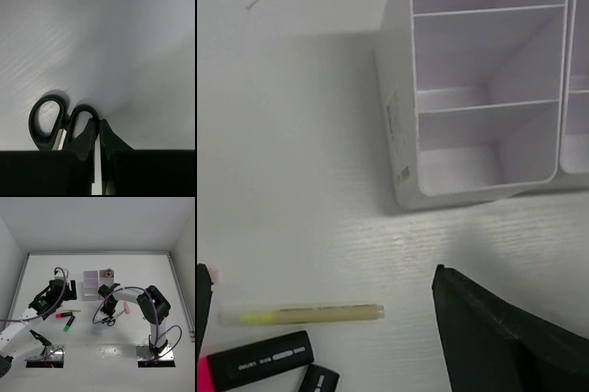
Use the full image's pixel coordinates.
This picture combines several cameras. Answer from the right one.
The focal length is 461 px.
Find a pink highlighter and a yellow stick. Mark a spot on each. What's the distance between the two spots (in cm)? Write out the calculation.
Pink highlighter: pixel (249, 364), depth: about 32.2 cm
Yellow stick: pixel (302, 315), depth: about 33.9 cm
Offset in the image plane: about 4.8 cm
Depth offset = 33.9 - 32.2 = 1.7 cm
Total distance = sqrt(offset in the image plane^2 + depth offset^2) = sqrt(4.8^2 + 1.7^2) = 5.1 cm
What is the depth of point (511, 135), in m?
0.34
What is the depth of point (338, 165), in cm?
36.1
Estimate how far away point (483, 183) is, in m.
0.37
